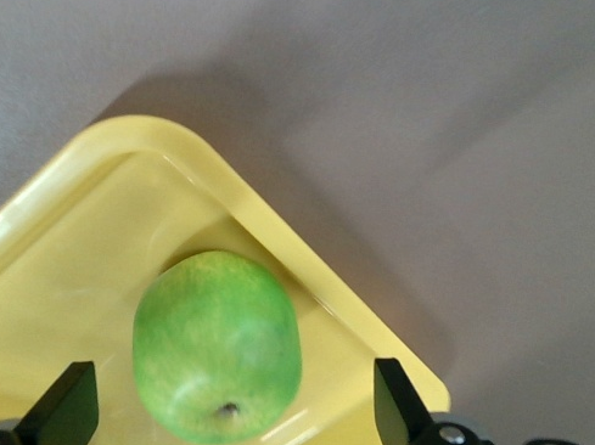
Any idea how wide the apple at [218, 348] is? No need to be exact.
7 centimetres
